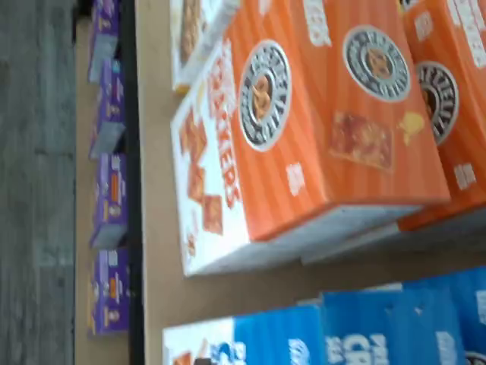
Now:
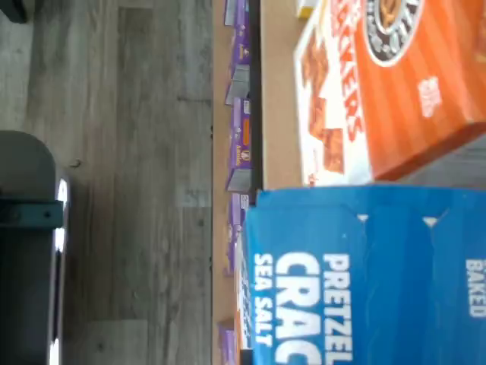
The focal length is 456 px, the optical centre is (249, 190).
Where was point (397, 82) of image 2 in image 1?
[269, 164]
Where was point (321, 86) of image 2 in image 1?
[200, 157]
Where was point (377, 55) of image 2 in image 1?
[251, 140]
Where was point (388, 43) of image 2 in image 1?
[260, 132]
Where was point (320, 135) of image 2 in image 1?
[200, 200]
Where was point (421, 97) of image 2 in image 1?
[289, 179]
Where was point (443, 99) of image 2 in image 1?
[306, 182]
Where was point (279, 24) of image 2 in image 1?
[156, 96]
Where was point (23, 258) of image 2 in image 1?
out of view
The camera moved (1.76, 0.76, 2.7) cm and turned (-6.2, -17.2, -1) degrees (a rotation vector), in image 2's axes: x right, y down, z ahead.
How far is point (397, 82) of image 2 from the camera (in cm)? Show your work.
In image 1: (269, 164)
Lens distortion: small
With the camera's turn undone = (269, 164) rotated by (6.2, 17.2, 1) degrees = (415, 112)
Disparity in y = 112 − 82 = 30 px
Pixels from centre = 112 − 190 = -78 px
Depth = (focal length × move down − pixels from centre × move ahead) / disparity = (456 × 0.76 − (-78) × 2.7) / 30 = (346.56 − (-210.6)) / 30 = 557.16 / 30 = 18.6 cm
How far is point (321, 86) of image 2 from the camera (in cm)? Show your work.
In image 1: (200, 157)
Lens distortion: small
With the camera's turn undone = (200, 157) rotated by (6.2, 17.2, 1) degrees = (340, 106)
Disparity in y = 106 − 86 = 20 px
Pixels from centre = 106 − 190 = -84 px
Depth = (focal length × move down − pixels from centre × move ahead) / disparity = (456 × 0.76 − (-84) × 2.7) / 20 = (346.56 − (-226.8)) / 20 = 573.36 / 20 = 28.7 cm
